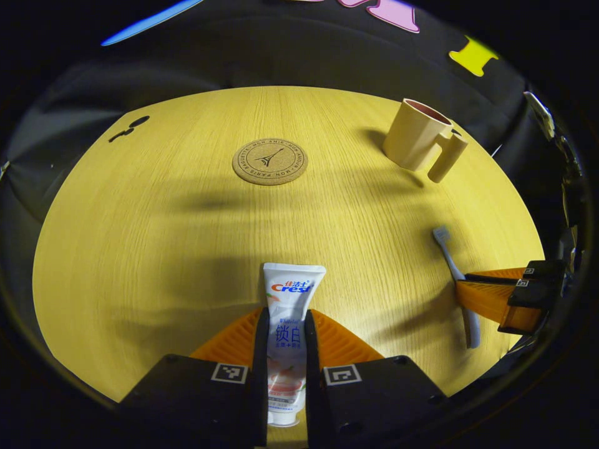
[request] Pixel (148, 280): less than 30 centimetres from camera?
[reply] yes
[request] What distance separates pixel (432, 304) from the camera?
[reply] about 14.9 centimetres
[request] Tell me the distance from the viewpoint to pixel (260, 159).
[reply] about 22.5 centimetres
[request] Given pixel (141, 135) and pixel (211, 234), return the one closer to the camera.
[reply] pixel (211, 234)
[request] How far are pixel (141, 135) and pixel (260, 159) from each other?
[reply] about 26.6 centimetres
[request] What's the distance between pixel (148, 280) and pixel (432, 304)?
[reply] about 26.3 centimetres
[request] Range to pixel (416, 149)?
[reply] about 21.9 centimetres
